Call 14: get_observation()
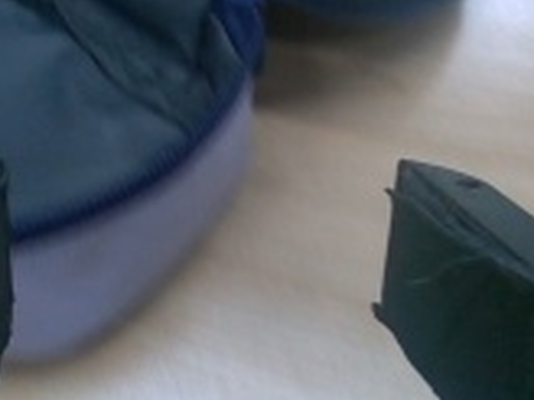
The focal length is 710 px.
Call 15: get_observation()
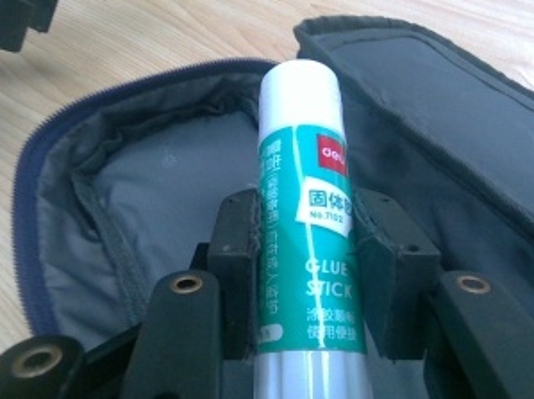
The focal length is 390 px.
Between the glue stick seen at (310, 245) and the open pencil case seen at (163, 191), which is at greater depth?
open pencil case
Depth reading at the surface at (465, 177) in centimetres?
13.6
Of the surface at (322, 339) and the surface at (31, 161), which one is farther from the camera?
surface at (31, 161)
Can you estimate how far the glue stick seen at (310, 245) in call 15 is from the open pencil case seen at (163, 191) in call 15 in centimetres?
10.8
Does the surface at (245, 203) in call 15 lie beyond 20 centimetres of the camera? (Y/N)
N
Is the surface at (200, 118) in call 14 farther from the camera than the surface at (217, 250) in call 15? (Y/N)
Y
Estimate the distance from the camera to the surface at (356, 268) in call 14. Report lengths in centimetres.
18.6
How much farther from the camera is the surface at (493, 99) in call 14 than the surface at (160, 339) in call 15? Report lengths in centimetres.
16.7
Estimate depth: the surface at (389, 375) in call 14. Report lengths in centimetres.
17.1
